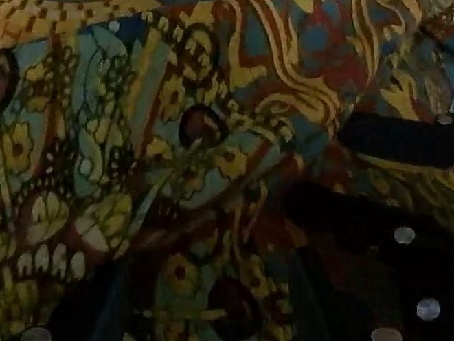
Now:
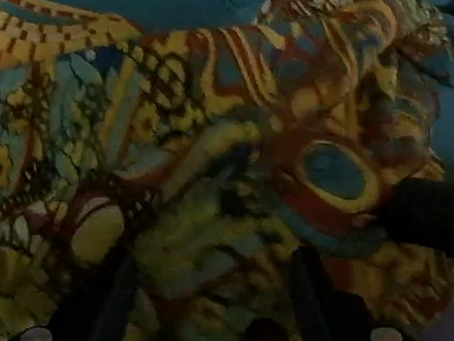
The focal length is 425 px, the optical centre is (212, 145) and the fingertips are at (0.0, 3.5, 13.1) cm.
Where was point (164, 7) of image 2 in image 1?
out of view
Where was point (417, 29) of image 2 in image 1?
[442, 11]
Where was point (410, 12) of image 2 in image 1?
out of view
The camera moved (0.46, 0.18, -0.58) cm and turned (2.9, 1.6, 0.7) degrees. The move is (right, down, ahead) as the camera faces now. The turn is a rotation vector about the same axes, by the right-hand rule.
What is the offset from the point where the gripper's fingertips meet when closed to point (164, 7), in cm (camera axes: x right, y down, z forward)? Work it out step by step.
Match in image 1: out of view, so can't triangulate
Estimated depth ≈ 18.9 cm
Right of the camera ≈ -2.2 cm
Down from the camera ≈ -6.4 cm
From the fingertips = (right, down, depth) − fingertips = (-2.2, -6.4, 18.9) − (0.0, 3.5, 13.1) = (-2.2, -9.9, 5.8) cm
Between the fingers? no
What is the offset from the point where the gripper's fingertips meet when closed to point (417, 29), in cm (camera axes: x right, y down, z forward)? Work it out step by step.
Match in image 1: (442, 11)
Lens distortion: too large to triangulate
Estimated depth ≈ 26.9 cm
Right of the camera ≈ 14.6 cm
Down from the camera ≈ -8.2 cm
From the fingertips = (right, down, depth) − fingertips = (14.6, -8.2, 26.9) − (0.0, 3.5, 13.1) = (14.6, -11.7, 13.8) cm
Between the fingers? no
